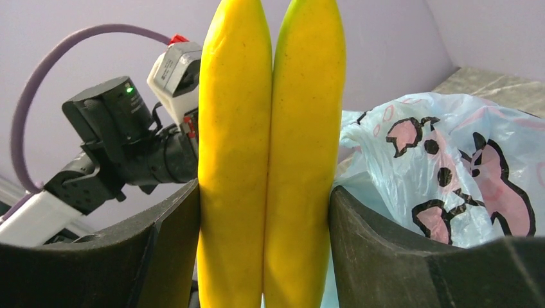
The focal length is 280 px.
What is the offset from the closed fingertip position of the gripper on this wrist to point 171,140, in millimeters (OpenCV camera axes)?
(-101, -31, 132)

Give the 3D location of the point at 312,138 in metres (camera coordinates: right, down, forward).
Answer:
(0.015, -0.006, 0.121)

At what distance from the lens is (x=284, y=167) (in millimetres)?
126

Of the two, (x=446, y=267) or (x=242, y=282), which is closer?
(x=446, y=267)

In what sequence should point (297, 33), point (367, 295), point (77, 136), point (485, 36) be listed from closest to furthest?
point (367, 295) < point (297, 33) < point (485, 36) < point (77, 136)

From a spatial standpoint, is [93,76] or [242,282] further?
[93,76]

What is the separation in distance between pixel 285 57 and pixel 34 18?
2.212 feet

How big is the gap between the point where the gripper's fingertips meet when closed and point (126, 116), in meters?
0.195

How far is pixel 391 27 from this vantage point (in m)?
0.643

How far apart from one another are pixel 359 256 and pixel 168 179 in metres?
0.255

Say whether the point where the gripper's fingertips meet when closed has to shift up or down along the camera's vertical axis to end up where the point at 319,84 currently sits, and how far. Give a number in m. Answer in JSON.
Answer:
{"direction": "up", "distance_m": 0.047}

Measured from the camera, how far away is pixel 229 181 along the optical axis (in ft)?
0.412

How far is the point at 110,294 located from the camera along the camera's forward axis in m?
0.062

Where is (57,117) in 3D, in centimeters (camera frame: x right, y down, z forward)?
(-49.3, -8.0, 61.7)

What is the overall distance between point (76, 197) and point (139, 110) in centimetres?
13.7

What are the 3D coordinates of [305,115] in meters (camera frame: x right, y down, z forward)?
(0.012, -0.016, 0.119)

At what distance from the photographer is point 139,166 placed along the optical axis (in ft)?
0.975

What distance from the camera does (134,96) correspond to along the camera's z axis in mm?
278

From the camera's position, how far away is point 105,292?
6.1 cm

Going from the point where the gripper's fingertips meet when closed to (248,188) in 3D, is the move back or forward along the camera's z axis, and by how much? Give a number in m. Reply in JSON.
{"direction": "back", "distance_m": 0.022}

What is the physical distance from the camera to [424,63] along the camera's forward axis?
0.690 meters

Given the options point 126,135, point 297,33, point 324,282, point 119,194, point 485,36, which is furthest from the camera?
point 485,36

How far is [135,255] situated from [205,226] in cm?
6.0

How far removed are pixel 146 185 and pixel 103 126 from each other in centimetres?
8.3

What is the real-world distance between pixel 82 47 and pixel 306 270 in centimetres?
66.3

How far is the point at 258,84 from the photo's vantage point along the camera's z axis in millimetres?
117
